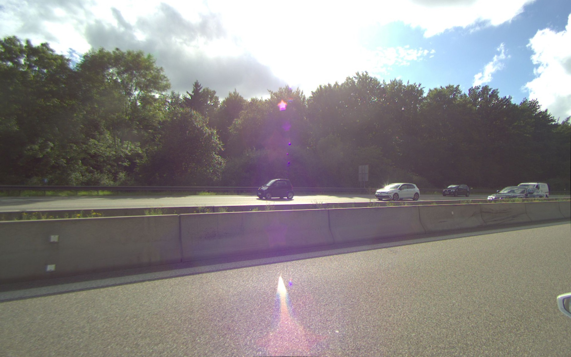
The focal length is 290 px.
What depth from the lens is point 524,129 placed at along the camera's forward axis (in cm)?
7730

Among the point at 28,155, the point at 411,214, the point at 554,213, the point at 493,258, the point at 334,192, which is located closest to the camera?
the point at 493,258

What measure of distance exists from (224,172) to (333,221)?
27131mm

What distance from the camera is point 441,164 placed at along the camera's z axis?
61.0m

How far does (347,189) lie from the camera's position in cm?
3569

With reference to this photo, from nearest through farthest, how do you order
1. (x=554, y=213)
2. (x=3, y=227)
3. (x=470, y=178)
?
(x=3, y=227)
(x=554, y=213)
(x=470, y=178)

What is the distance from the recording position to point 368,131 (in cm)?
6328

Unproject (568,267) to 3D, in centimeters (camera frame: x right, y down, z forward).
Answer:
(512, 151, 534)

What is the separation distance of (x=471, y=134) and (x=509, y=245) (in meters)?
62.5

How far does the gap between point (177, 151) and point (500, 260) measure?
29.1m

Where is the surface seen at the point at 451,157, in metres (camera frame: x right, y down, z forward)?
(32.24, -4.38, 57.79)

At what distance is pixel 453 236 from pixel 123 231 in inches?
319

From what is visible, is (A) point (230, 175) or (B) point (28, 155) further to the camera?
(A) point (230, 175)

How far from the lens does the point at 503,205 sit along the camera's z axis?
459 inches

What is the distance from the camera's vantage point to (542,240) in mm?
7844

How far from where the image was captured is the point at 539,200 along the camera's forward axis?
1350 cm

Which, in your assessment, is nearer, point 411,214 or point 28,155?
point 411,214

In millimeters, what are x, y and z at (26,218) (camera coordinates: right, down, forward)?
(-4032, 566, 4517)

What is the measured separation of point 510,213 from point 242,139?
44.7 m

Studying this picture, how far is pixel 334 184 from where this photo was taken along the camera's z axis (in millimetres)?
39487

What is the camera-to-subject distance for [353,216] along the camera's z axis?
766 cm

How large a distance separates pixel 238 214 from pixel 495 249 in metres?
5.79

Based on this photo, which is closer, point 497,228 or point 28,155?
point 497,228
